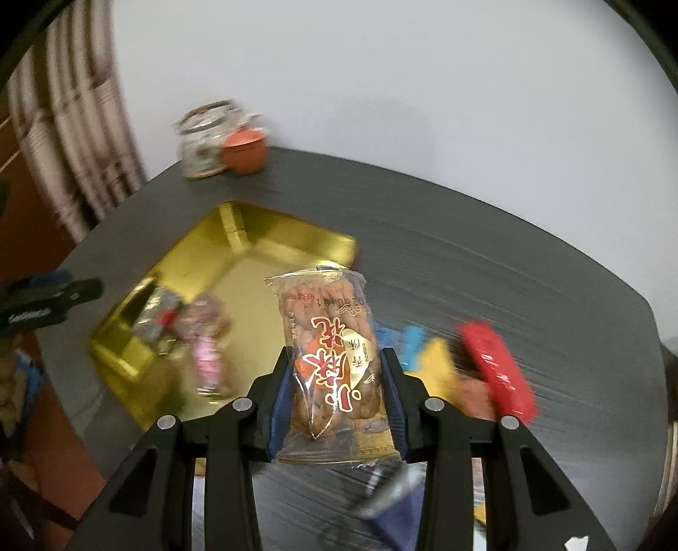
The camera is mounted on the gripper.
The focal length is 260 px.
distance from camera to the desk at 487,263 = 30.2 cm
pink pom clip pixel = Not in view
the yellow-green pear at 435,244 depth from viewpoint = Not in view
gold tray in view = Y
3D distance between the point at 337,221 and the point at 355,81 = 25.7 cm
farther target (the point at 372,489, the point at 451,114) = The point at 451,114
